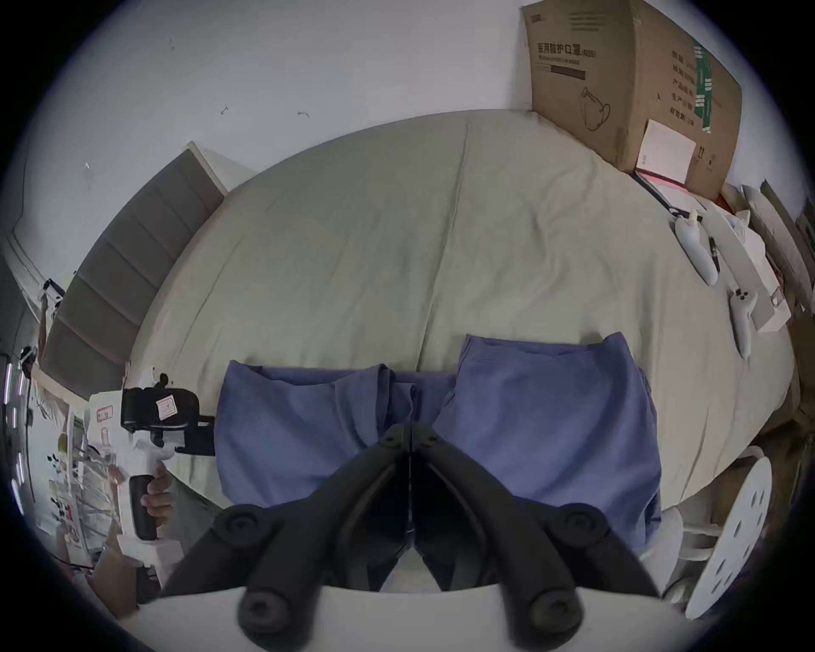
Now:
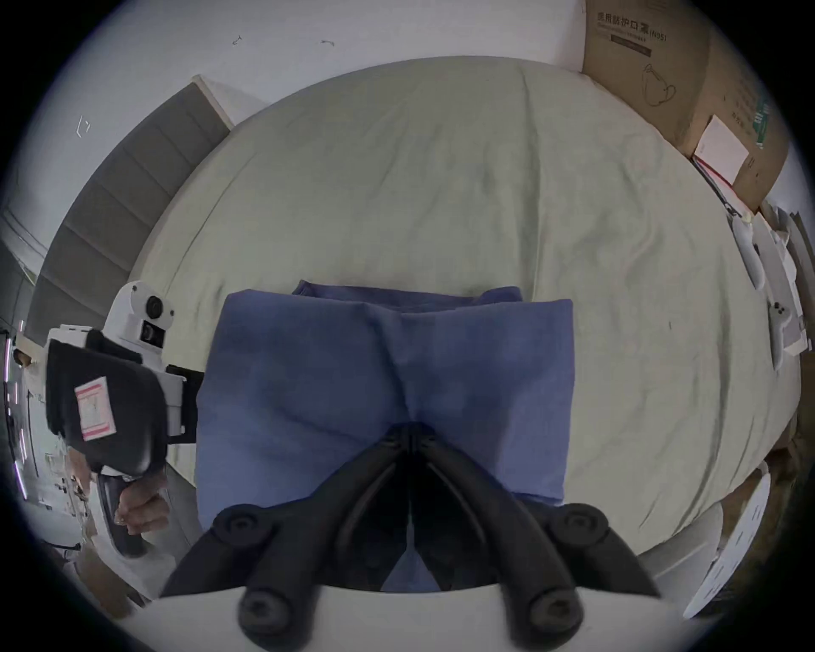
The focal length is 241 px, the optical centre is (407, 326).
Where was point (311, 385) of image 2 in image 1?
[282, 417]
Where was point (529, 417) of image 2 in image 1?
hidden
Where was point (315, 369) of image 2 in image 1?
[284, 407]
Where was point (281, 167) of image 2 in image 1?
[265, 251]
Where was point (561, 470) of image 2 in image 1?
hidden
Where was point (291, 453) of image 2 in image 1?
[271, 458]
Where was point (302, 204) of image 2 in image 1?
[279, 290]
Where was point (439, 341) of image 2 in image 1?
[350, 389]
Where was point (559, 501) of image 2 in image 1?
hidden
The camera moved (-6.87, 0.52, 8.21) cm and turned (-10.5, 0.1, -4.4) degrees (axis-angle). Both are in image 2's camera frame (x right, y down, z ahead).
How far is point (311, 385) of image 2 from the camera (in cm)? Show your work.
Match in image 1: (282, 417)
Lens distortion: too large to triangulate
Depth ≈ 12.9 cm
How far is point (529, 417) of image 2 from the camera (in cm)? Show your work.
Match in image 1: hidden, so can't triangulate
Depth ≈ 10.7 cm
